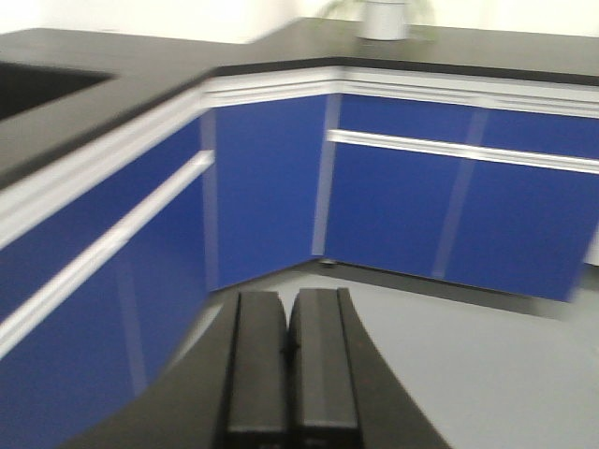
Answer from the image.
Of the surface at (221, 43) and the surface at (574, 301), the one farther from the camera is the surface at (574, 301).
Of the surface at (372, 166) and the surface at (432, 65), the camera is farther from the surface at (372, 166).
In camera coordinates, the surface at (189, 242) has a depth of 1.04 m.
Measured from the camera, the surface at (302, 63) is 1.17 m away.
